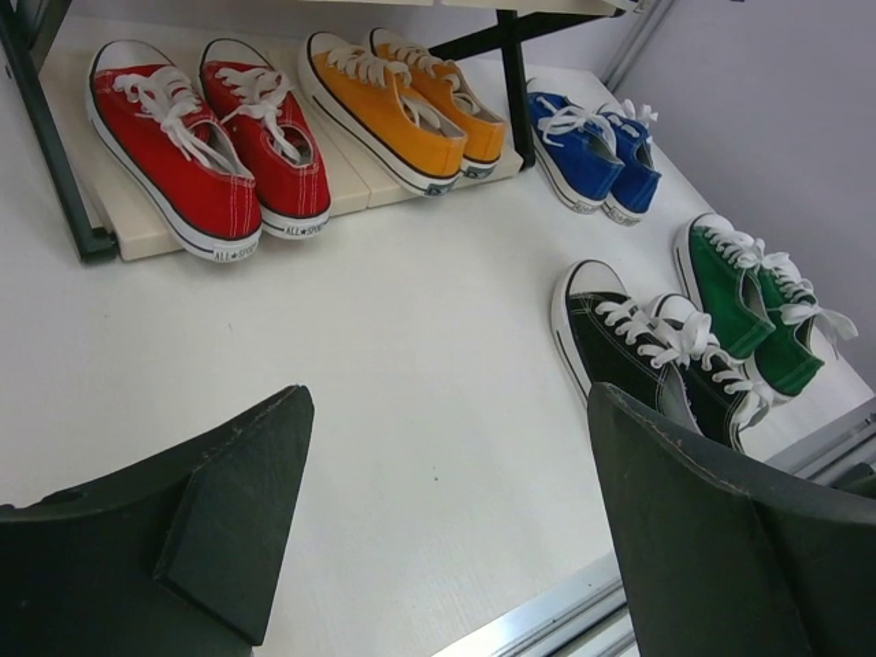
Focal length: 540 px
### How far are the tips of the gripper jaws from the red shoe @ (248, 92)? (in cm) Answer in JSON.
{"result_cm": 43.9}

